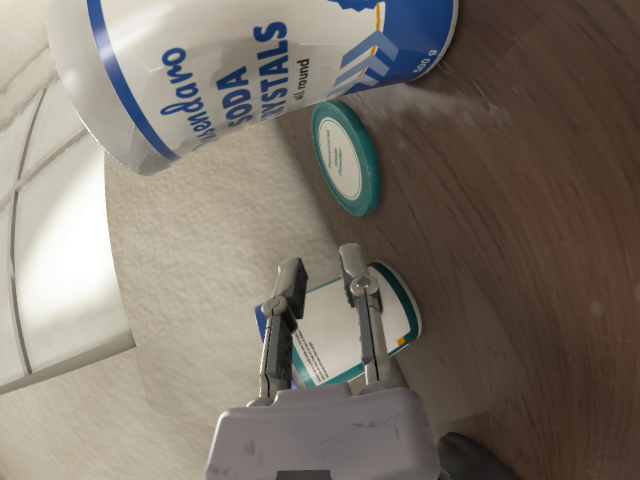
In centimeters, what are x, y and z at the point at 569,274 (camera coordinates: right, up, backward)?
(9.6, -1.3, -6.2)

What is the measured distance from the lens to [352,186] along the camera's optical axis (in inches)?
8.36

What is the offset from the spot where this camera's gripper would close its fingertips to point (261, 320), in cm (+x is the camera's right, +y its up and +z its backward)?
(-4.8, -4.5, -6.4)

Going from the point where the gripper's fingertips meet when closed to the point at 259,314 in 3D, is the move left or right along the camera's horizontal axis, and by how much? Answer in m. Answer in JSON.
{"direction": "left", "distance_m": 0.052}

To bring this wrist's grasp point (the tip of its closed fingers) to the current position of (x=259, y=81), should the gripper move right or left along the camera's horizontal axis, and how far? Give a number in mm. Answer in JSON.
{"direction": "left", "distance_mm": 18}

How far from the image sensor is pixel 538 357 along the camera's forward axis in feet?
0.274

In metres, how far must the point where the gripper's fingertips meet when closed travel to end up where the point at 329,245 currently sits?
0.229

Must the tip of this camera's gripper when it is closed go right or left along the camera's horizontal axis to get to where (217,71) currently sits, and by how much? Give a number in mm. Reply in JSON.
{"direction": "left", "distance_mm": 26}

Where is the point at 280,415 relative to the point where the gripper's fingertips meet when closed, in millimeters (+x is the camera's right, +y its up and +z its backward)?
(-11, -22, 79)

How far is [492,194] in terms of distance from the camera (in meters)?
0.090

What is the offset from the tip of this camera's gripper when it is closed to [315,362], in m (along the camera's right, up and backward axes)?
(-0.005, -0.073, -0.048)

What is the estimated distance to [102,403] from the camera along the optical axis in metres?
0.245

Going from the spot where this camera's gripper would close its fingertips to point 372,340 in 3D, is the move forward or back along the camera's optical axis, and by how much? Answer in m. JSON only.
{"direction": "back", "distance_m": 0.053}

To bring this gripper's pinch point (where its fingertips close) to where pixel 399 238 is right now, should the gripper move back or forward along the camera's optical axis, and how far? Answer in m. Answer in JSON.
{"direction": "forward", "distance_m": 0.060}

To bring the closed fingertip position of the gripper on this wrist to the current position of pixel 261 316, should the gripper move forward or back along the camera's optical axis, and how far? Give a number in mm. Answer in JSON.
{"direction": "forward", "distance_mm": 68}

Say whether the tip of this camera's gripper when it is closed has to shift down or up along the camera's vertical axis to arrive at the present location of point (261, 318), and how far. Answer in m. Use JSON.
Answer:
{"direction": "down", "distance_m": 0.044}

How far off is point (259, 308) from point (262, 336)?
34mm

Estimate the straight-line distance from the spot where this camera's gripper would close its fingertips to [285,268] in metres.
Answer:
0.020
